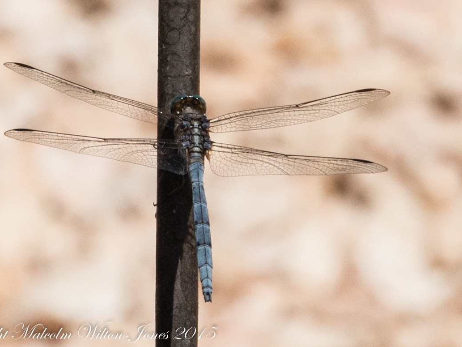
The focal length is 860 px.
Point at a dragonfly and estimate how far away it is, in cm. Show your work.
Pixel: (200, 143)
Edges: (4, 133), (385, 169)
Span in the image = √((385 - 4)² + (169 - 133)²) = 383 px
True span ≈ 6.3 cm
Depth = focal length × true span / span in the image = 860 × 6.3 / 383 = 14.1 cm
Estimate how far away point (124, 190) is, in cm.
16.0
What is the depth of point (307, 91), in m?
0.162
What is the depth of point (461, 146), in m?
0.157
